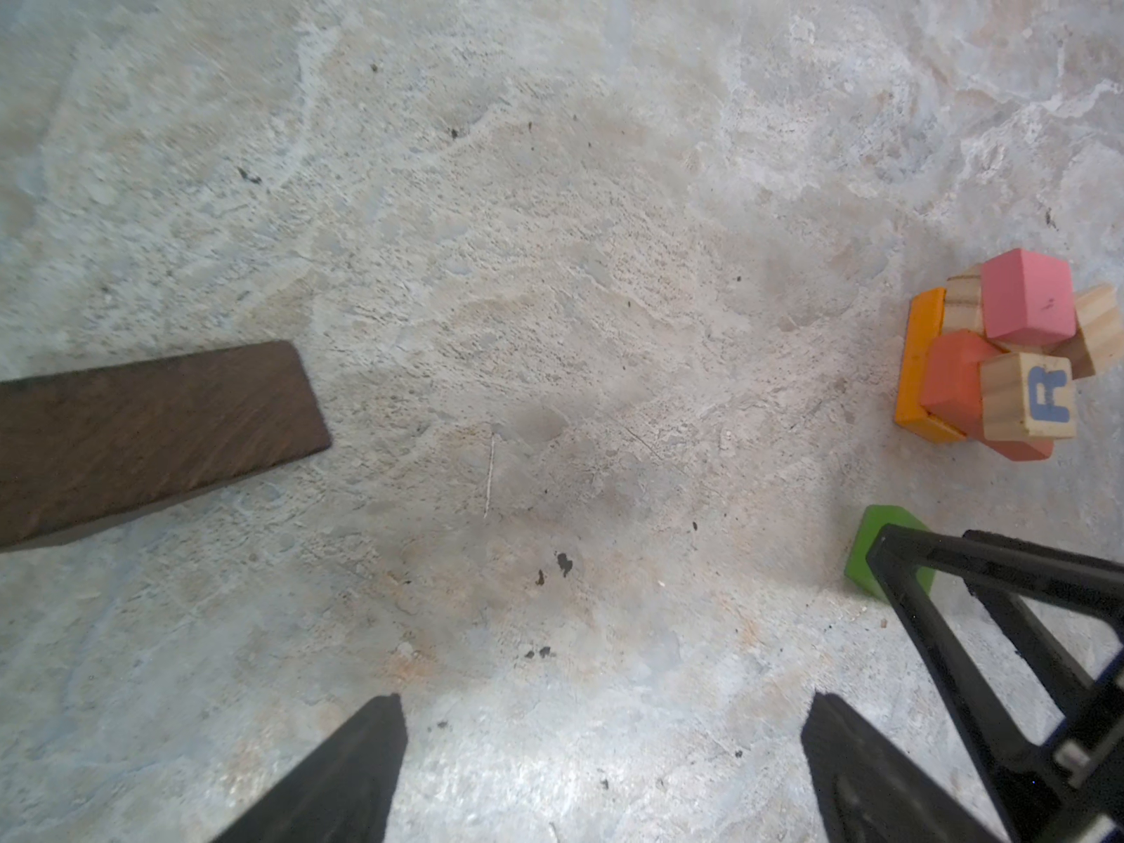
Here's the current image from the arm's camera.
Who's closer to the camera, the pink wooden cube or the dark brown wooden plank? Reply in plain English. Going with the dark brown wooden plank.
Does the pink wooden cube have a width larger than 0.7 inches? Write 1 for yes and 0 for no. 1
